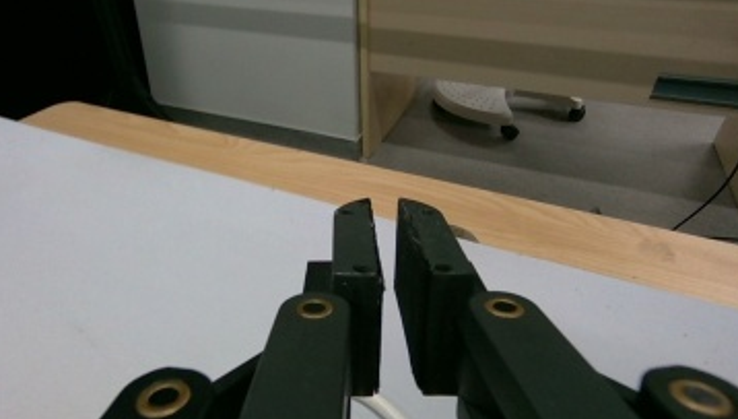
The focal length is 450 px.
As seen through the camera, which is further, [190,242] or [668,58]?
[668,58]

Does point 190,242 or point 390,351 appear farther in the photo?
point 190,242

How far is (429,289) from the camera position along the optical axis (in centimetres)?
7.7

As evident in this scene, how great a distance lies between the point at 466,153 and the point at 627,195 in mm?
531

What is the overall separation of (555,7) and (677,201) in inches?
28.53

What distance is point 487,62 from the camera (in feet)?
4.439

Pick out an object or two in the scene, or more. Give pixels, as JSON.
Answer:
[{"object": "white cord", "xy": [390, 417]}]

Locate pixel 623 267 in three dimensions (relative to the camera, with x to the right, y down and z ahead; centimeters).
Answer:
(18.4, 4.2, 33.4)

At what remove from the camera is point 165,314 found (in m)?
0.271

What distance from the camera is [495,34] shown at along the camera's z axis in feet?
4.262

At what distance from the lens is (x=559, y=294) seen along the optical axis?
28.9cm

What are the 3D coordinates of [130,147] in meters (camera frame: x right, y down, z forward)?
(-0.264, -0.069, 0.481)

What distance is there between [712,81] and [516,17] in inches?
20.35

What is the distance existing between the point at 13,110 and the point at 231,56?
694 mm

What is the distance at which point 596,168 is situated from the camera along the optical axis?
1589 millimetres

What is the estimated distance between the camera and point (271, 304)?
280 mm

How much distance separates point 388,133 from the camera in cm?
179.4

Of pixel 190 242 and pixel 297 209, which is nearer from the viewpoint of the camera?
pixel 190 242
